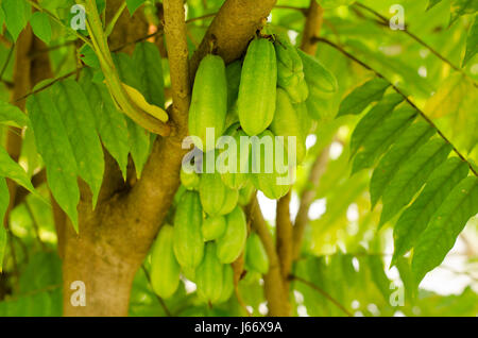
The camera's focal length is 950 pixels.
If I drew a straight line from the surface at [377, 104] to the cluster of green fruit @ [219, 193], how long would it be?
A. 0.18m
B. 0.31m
A. 0.18m

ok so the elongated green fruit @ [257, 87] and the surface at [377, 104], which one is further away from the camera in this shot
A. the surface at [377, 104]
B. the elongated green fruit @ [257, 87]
A. the surface at [377, 104]

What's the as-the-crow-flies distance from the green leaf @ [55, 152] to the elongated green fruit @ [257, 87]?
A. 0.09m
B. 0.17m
B. 0.17m

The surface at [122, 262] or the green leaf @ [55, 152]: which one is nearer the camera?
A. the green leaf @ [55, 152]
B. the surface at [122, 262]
A. the green leaf @ [55, 152]

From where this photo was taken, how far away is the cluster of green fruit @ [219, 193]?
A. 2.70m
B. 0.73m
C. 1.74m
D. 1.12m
B. 0.73m

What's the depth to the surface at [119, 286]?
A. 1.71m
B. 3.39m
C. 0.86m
C. 0.86m

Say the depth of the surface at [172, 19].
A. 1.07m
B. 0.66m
B. 0.66m

